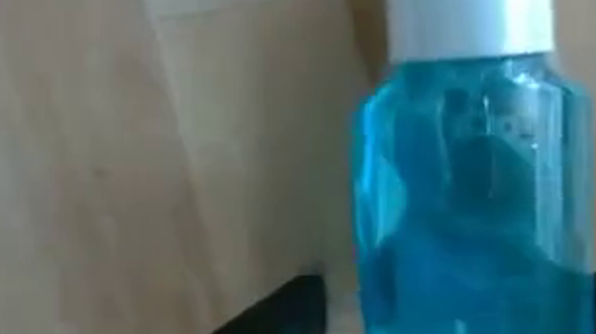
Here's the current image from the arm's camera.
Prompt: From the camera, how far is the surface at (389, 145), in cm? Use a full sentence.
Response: From where the picture was taken, the surface at (389, 145) is about 7.5 centimeters away.

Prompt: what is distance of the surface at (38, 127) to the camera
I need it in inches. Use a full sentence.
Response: Looking through the camera, the surface at (38, 127) is about 3.7 inches away.

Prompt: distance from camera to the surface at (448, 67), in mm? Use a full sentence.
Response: The estimated depth of the surface at (448, 67) from the camera is 71 millimeters.

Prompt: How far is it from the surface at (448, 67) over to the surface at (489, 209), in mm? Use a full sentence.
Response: The vector from the surface at (448, 67) to the surface at (489, 209) has a length of 17 millimeters.

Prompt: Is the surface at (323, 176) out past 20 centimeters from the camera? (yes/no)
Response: no

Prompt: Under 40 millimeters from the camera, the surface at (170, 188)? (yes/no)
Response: no

